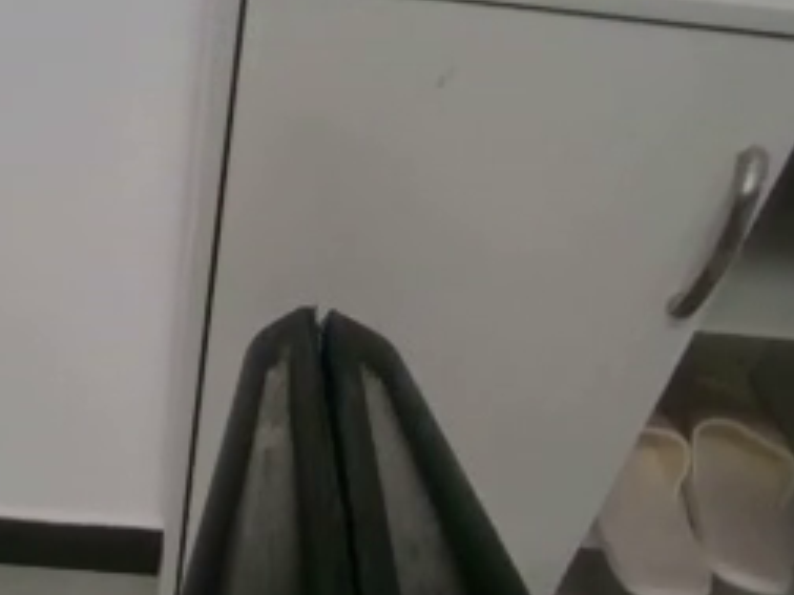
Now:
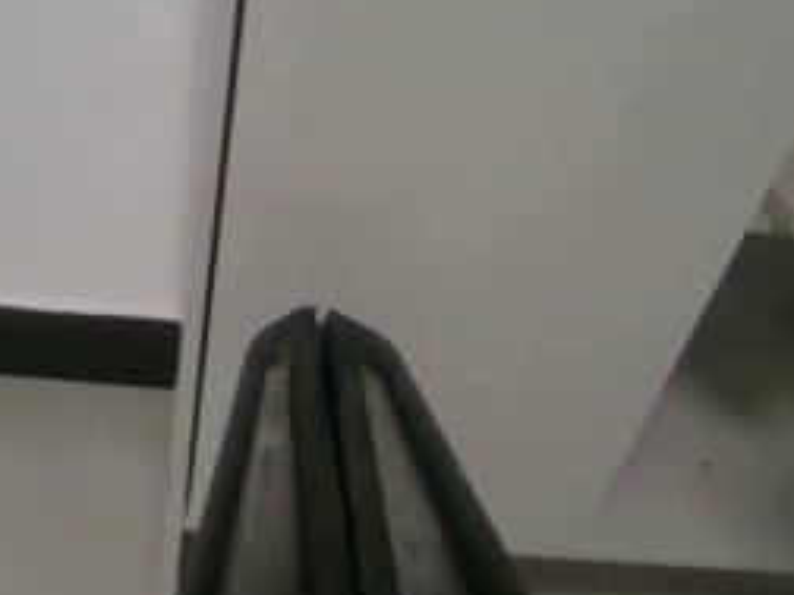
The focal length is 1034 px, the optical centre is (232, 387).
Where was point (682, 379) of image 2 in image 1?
[561, 594]
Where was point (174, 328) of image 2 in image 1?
[157, 533]
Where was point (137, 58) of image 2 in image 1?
[126, 358]
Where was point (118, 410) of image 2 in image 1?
out of view
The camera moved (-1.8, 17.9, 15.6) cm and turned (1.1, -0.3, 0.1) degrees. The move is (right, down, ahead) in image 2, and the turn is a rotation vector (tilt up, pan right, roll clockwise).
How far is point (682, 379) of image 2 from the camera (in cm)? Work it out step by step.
In image 1: (561, 594)
Lens distortion: small
With the camera's turn undone = (561, 594) rotated by (-1.1, 0.3, -0.1) degrees = (569, 615)
Parallax in y = 615 - 379 = 236 px
Pixels from centre = 615 - 387 = 228 px
Depth = (focal length · move down - pixels from centre · move ahead) / parallax = (1034 · 17.9 - 228 · 15.6) / 236 = (18508.6 - 3556.8) / 236 = 14951.8 / 236 = 63.4 cm
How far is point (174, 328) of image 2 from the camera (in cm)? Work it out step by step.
In image 1: (157, 533)
Lens distortion: small
With the camera's turn undone = (157, 533) rotated by (-1.1, 0.3, -0.1) degrees = (163, 553)
Parallax in y = 553 - 328 = 225 px
Pixels from centre = 553 - 387 = 166 px
Depth = (focal length · move down - pixels from centre · move ahead) / parallax = (1034 · 17.9 - 166 · 15.6) / 225 = (18508.6 - 2589.6) / 225 = 15919 / 225 = 70.8 cm
